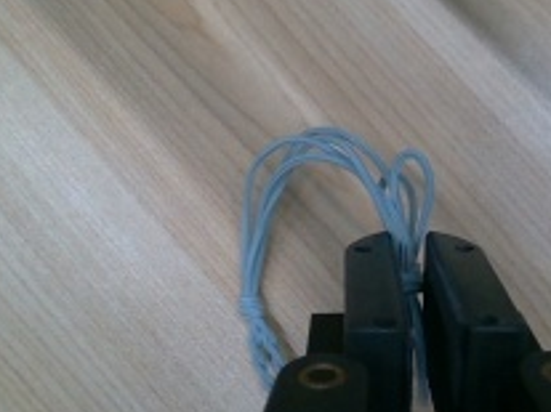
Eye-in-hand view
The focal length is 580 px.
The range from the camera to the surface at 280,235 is 138 millimeters.
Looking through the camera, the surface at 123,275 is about 144 millimeters away.
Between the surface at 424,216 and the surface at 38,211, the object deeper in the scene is the surface at 38,211.
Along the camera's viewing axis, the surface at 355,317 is 78 millimeters out.
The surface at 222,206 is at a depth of 142 millimeters.
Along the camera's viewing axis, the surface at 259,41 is 146 millimeters out.
